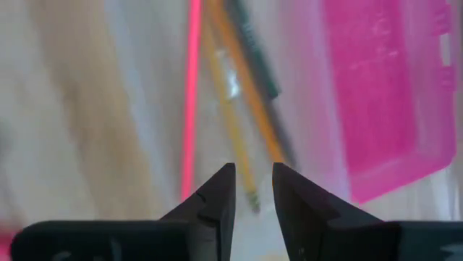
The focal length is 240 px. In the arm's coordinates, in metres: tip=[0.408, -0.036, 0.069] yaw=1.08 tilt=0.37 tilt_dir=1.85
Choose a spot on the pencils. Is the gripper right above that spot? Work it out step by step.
Pencils: pixel (232, 123)
Where the gripper would land: (218, 144)
Gap right in the picture ≈ 0.011 m
Gap up in the picture ≈ 0.017 m
Picture right, in the arm's axes = (cos(yaw), sin(yaw)) = (cos(1.08), sin(1.08)) = (0.471, 0.882)
Picture up, in the arm's axes = (-sin(yaw), cos(yaw)) = (-0.882, 0.471)
Move = gap right × picture right + gap up × picture up = 0.011 × (0.471, 0.882) + 0.017 × (-0.882, 0.471) = (-0.010, 0.018) m
Target = tip + move = (0.408, -0.036) + (-0.010, 0.018) = (0.398, -0.018) m
Distance to move = √((-0.010)² + 0.018²) = 0.021 m
Lined up (within 0.02 m)? 0.021 ≥ 0.02, so no
